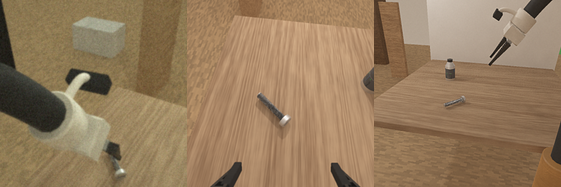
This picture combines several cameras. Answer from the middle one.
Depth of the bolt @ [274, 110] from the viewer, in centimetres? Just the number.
35
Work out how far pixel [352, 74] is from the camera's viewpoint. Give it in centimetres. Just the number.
43
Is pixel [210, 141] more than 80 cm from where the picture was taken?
nope
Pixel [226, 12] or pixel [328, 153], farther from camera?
pixel [226, 12]
